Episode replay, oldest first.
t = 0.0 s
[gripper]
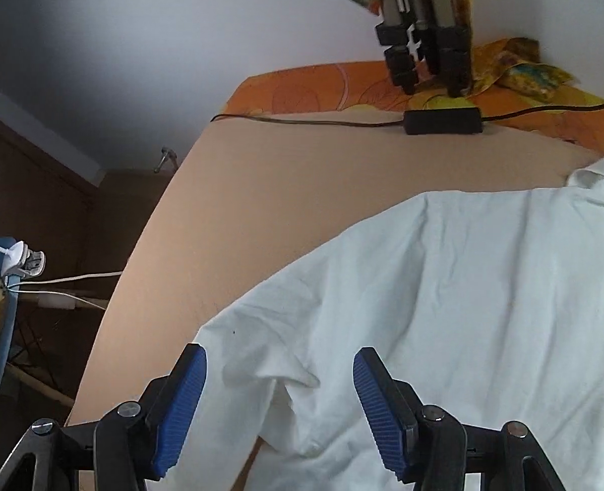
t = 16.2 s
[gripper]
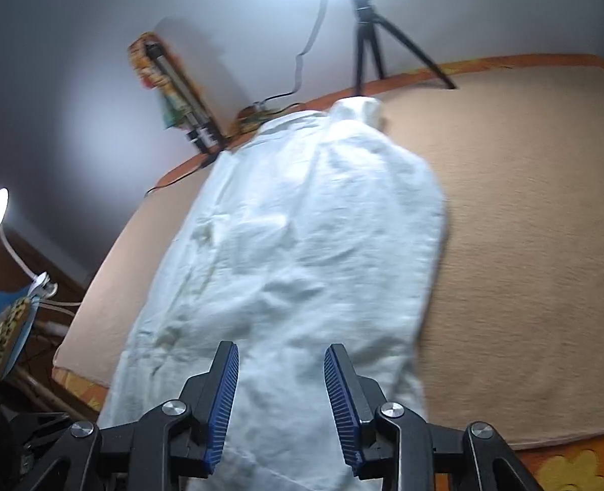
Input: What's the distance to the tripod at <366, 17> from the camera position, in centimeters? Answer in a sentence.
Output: I'd say 37 cm.
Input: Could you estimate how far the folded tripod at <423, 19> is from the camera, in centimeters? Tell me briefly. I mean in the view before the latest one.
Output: Approximately 19 cm.
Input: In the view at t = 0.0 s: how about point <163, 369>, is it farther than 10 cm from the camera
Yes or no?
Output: yes
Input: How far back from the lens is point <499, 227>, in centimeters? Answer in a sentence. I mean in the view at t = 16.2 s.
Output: It's roughly 22 cm from the lens.
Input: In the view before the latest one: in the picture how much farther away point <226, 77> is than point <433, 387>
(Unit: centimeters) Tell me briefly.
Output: About 30 cm further away.
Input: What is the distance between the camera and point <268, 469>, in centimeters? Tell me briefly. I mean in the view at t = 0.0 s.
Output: Looks like 16 cm.
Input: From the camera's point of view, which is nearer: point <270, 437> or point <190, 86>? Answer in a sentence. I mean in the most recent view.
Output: Point <270, 437> is the nearer one.
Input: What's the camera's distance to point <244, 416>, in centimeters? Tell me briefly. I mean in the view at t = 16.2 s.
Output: Around 20 cm.
